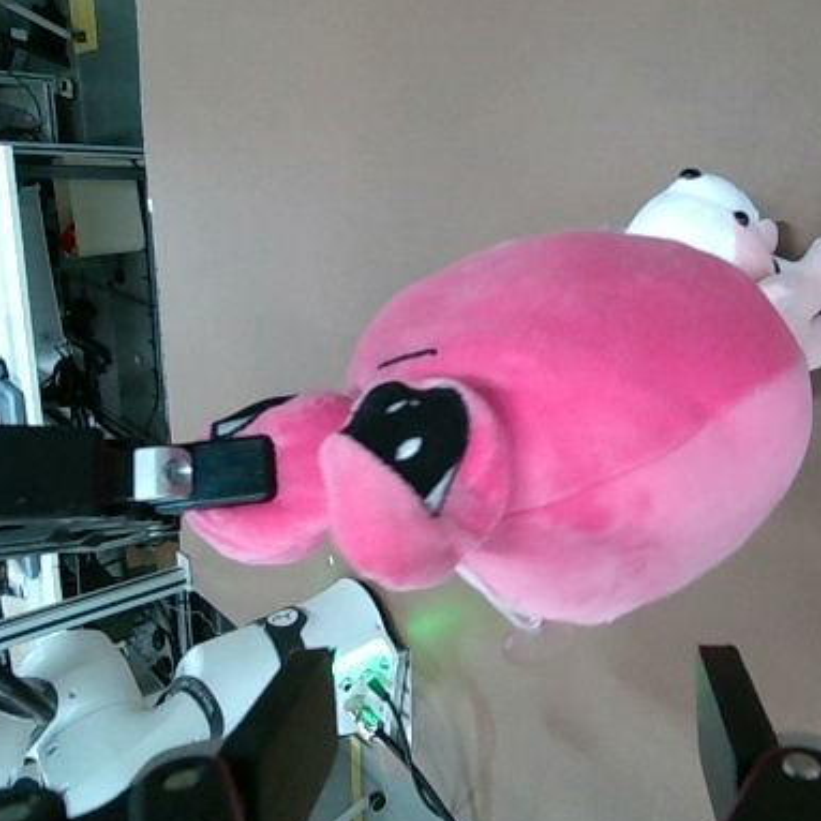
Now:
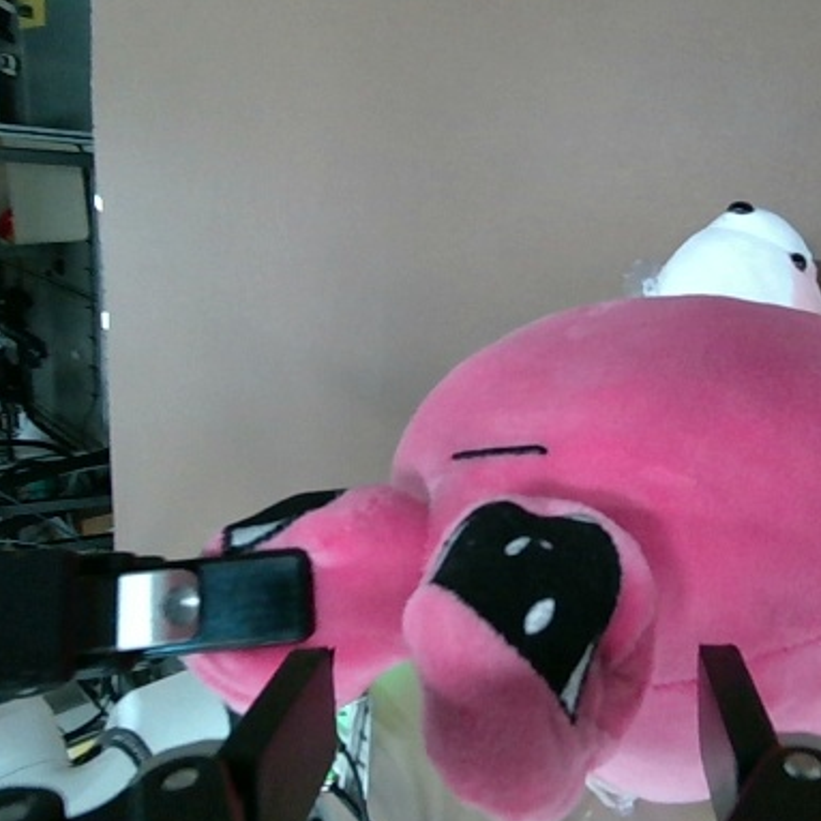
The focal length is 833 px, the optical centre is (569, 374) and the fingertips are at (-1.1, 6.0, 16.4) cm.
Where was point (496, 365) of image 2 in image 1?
[409, 297]
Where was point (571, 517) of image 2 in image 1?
[437, 387]
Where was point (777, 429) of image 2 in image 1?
[602, 320]
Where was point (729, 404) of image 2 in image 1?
[567, 304]
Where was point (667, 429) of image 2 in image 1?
[519, 326]
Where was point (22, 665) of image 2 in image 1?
[68, 501]
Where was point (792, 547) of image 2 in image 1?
[611, 403]
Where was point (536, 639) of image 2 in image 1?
[406, 462]
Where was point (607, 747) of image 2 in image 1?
[466, 538]
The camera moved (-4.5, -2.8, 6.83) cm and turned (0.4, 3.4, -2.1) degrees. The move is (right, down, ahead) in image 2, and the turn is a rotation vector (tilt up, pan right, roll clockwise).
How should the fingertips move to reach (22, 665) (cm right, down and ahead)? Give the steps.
In image 1: (68, 501)
Lens distortion: small
With the camera's turn undone = (68, 501) rotated by (-0.4, -3.4, 2.1) degrees = (-7, 492)
Disparity in y = 492 - 665 = -173 px
Pixels from centre = 492 - 374 = 118 px
Depth = (focal length · move down - pixels from centre · move ahead) / disparity = (833 · (-2.8) - 118 · 6.83) / (-173) = (-2332.4 - 805.94) / (-173) = -3138.34 / (-173) = 18.1 cm
Right of the camera ≈ -12.0 cm
Down from the camera ≈ 6.5 cm
Offset = (right, down, depth) - fingertips = (-12.0, 6.5, 18.1) - (-1.1, 6.0, 16.4) = (-10.9, 0.5, 1.7) cm
If I closed now, would that point be between the fingertips? no
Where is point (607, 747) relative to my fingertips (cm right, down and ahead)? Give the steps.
In image 1: (466, 538)
Lens distortion: small
With the camera's turn undone = (466, 538) rotated by (-0.4, -3.4, 2.1) degrees = (409, 541)
Disparity in y = 541 - 747 = -206 px
Pixels from centre = 541 - 374 = 167 px
Depth = (focal length · move down - pixels from centre · move ahead) / disparity = (833 · (-2.8) - 167 · 6.83) / (-206) = (-2332.4 - 1140.61) / (-206) = -3473.01 / (-206) = 16.9 cm
Right of the camera = (x - centre x) · depth / focal length = (607 - 569) · 16.9 / 833 = 0.8 cm
Down from the camera = (y - centre y) · depth / focal length = (747 - 374) · 16.9 / 833 = 7.6 cm
Offset = (right, down, depth) - fingertips = (0.8, 7.6, 16.9) - (-1.1, 6.0, 16.4) = (1.9, 1.6, 0.5) cm
If I closed now, would that point be between the fingertips? maybe
